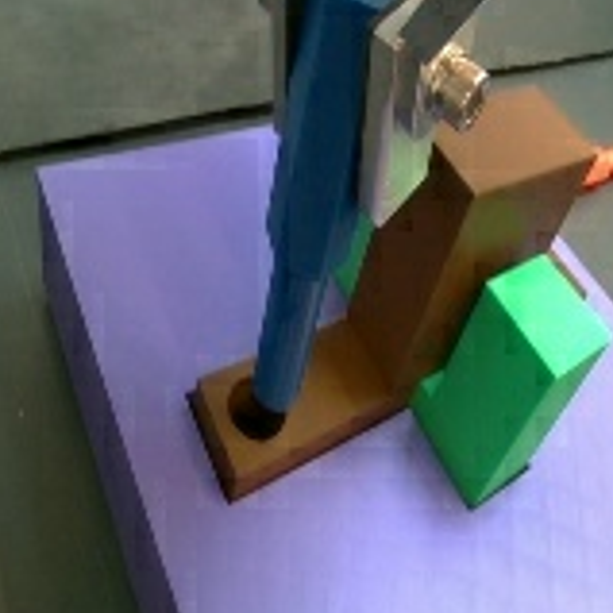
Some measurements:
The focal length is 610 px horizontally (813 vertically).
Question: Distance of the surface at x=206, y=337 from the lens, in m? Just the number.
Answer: 0.219

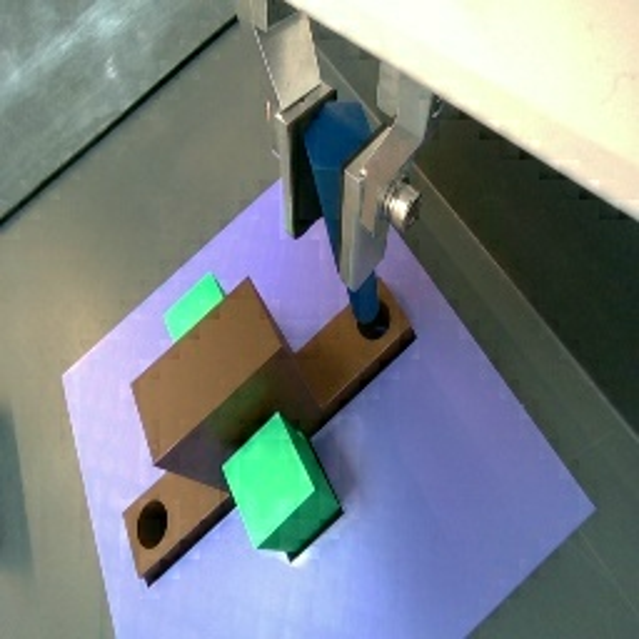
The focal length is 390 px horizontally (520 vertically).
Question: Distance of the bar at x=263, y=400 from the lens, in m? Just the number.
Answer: 0.164

